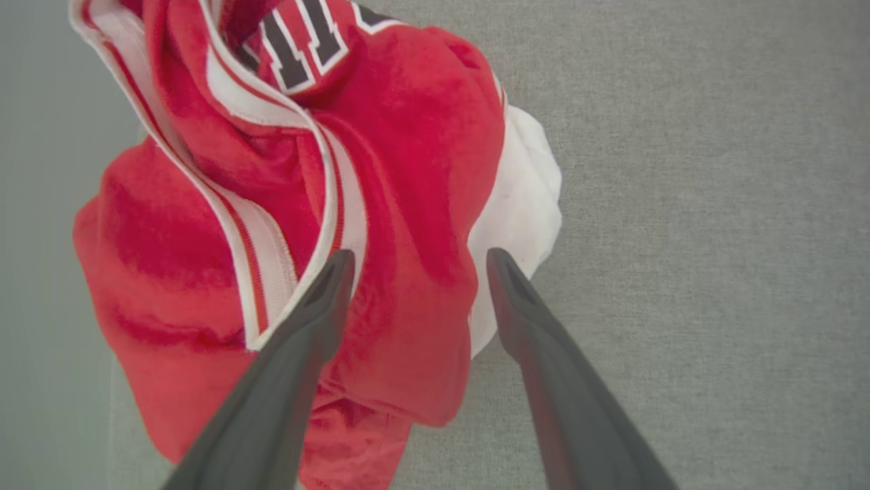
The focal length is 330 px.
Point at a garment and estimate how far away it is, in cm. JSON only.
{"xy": [340, 138], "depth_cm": 12.0}
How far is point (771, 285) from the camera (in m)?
0.15
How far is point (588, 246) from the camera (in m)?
0.16
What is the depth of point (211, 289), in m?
0.13
